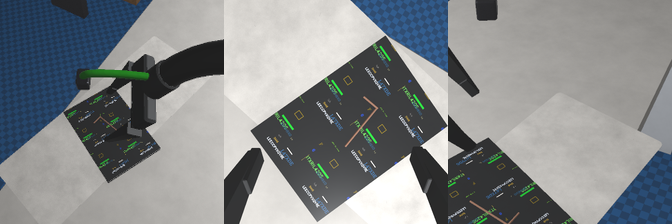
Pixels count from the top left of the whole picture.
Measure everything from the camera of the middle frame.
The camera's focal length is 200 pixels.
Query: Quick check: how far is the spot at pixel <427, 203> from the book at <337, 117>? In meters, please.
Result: 0.197
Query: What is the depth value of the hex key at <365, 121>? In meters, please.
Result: 0.294
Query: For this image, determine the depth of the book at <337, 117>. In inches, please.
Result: 11.6
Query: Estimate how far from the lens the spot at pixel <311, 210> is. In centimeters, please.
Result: 29.3
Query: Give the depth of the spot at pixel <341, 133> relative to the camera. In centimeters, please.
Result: 29.5
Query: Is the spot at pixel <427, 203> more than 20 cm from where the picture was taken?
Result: yes
